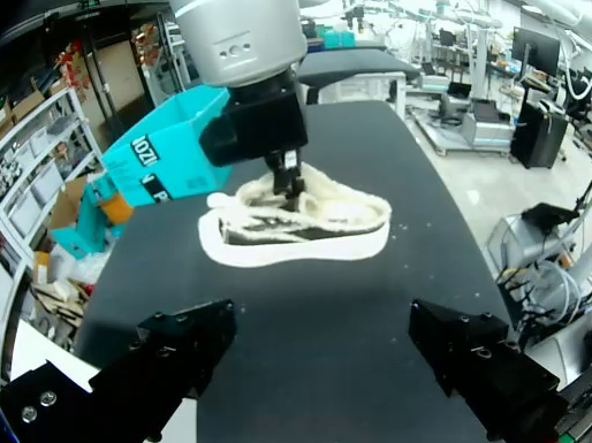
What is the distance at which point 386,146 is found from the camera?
478 millimetres

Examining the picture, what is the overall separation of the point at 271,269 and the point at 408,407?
0.237 metres

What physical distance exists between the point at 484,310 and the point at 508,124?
2092mm

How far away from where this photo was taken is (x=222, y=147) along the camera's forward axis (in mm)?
224

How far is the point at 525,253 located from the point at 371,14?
3722 mm

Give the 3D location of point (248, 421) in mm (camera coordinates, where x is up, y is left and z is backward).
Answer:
(-206, 56, -185)

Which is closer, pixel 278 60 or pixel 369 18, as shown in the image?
pixel 278 60

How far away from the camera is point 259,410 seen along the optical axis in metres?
0.194

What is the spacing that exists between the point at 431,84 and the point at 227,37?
10.712 feet

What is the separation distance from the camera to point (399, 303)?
24.8 centimetres

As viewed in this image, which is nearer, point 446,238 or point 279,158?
point 279,158

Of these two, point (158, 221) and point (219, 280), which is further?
point (158, 221)

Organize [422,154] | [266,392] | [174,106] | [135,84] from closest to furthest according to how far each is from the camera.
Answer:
[266,392] → [422,154] → [174,106] → [135,84]

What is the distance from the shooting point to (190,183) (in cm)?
45.8

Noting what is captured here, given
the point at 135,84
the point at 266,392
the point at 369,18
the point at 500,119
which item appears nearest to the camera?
the point at 266,392

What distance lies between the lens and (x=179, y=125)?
14.49 inches

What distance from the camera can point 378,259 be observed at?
0.968ft

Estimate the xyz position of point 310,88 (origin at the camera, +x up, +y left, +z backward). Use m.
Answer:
(0.762, -0.067, -1.243)

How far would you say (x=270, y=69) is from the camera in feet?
0.521

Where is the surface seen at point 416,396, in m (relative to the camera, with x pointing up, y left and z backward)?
(-0.173, -0.112, -0.171)

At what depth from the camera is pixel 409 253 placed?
290 mm

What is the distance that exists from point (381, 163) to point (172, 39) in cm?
389.0

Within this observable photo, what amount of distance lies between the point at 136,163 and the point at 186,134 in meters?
0.152
